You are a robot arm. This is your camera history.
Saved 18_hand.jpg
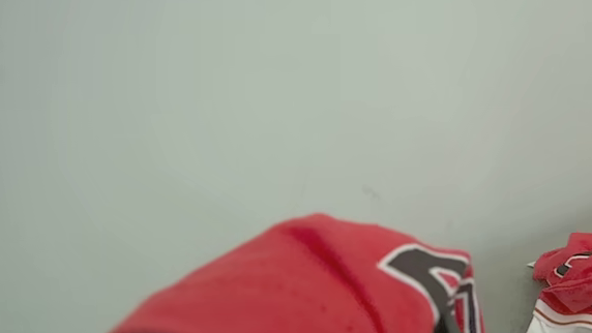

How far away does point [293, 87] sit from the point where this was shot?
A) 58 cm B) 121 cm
A)
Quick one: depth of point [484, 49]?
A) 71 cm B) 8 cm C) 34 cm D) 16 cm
A)
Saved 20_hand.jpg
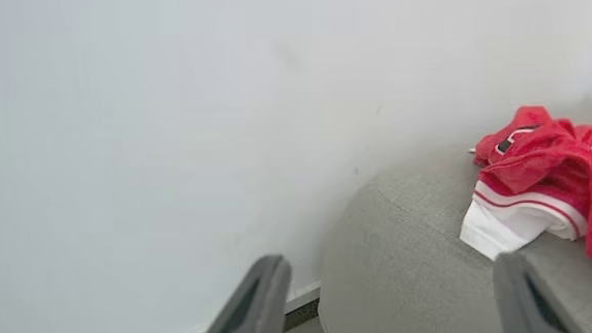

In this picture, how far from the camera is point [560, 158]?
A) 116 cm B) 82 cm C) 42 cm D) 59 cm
C)
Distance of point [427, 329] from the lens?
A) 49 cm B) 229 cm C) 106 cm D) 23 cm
A)
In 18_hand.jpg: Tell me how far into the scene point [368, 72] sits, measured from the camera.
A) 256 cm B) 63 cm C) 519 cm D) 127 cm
B)
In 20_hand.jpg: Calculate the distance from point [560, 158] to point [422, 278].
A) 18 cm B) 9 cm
A)
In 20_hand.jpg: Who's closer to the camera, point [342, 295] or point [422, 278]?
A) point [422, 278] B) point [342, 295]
A)
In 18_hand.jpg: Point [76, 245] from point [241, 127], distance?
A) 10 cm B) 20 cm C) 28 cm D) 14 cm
B)
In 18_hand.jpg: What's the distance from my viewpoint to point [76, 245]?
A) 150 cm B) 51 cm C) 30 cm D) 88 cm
B)
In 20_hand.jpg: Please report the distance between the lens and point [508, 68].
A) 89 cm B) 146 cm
A)
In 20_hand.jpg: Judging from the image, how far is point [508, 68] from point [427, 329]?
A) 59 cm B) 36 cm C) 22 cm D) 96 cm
A)
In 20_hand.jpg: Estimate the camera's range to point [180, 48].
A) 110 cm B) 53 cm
B)
